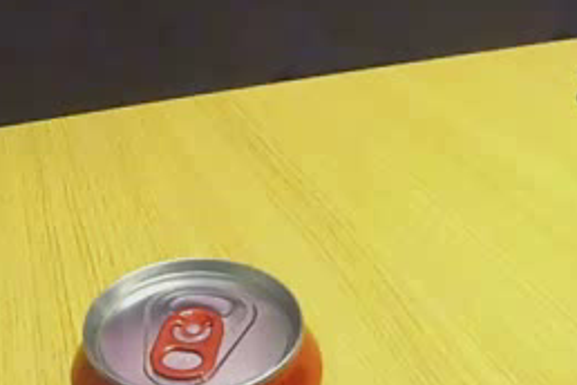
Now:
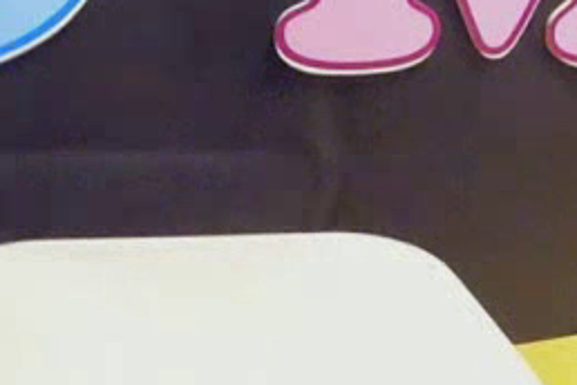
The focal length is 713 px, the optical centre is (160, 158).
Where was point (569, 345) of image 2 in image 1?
[263, 97]
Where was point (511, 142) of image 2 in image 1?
out of view
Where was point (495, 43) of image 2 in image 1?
out of view
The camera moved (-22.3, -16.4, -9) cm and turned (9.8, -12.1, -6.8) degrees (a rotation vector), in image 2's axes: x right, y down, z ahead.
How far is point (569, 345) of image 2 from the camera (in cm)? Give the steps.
Same point in image 1: (263, 97)
Lens distortion: too large to triangulate
Estimated depth ~ 63.5 cm
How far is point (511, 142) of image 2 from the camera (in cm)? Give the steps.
Same point in image 1: out of view, so can't triangulate
Estimated depth ~ 51.6 cm
